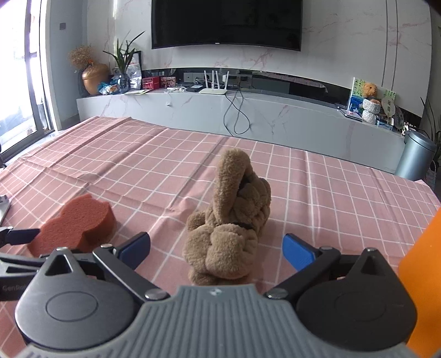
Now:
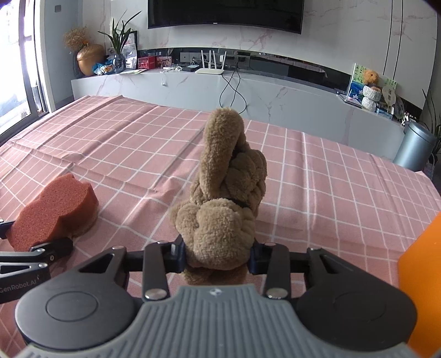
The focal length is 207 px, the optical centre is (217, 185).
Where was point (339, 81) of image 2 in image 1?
[339, 95]
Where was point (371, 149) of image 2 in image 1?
[373, 161]
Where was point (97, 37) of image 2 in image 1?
[101, 56]
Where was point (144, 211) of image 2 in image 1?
[163, 228]
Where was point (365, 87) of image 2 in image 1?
[365, 100]
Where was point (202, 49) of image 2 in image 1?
[205, 70]
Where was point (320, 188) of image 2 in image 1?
[323, 203]
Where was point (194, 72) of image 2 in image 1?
[198, 92]
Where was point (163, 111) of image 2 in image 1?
[173, 134]
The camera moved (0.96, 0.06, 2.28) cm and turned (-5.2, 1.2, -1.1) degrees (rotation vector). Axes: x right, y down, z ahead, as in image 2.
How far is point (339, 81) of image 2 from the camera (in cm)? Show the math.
Match in image 1: (339, 95)
Lens distortion: too large to triangulate
Depth by eye ~ 119.3 cm
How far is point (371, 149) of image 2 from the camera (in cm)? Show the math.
Match in image 1: (373, 161)
Lens distortion: too large to triangulate
Depth by eye ~ 116.2 cm
